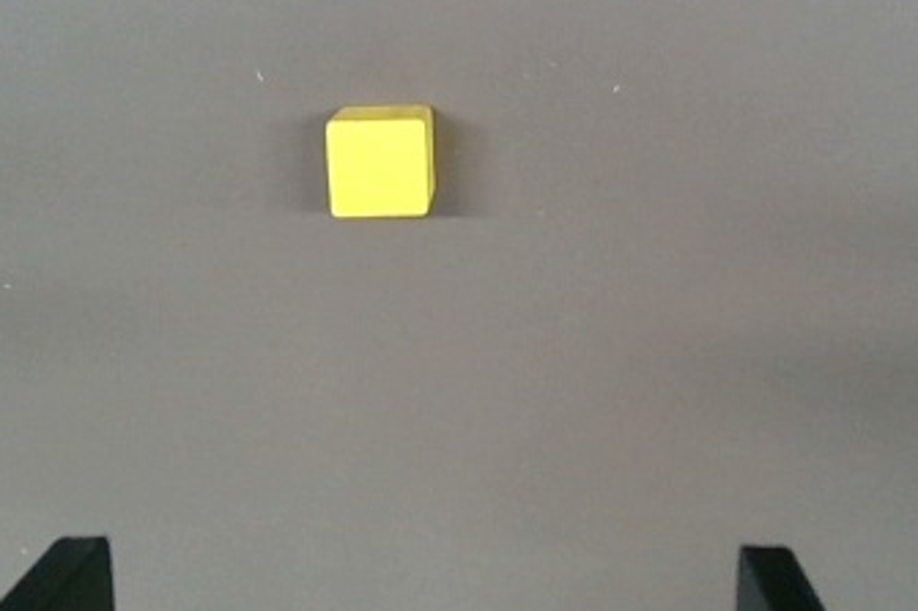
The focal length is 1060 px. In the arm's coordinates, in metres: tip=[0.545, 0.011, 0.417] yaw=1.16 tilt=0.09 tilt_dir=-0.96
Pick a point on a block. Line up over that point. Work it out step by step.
Block: at (379, 146)
Going straight down, the gripper lands at: (515, 143)
Gap right in the image ≈ -0.065 m
Gap up in the image ≈ 0.007 m
Image right, in the arm's axes = (cos(yaw), sin(yaw)) = (cos(1.16), sin(1.16)) = (0.399, 0.917)
Image up, in the arm's axes = (-sin(yaw), cos(yaw)) = (-0.917, 0.399)
Move = gap right * image right + gap up * image up = -0.065 * (0.399, 0.917) + 0.007 * (-0.917, 0.399) = (-0.032, -0.057) m
Target = tip + move = (0.545, 0.011) + (-0.032, -0.057) = (0.513, -0.046) m
Length of the move = sqrt((-0.032)^2 + (-0.057)^2) = 0.065 m
Lined up already (within 0.02 m)? 0.065 >= 0.02, so no
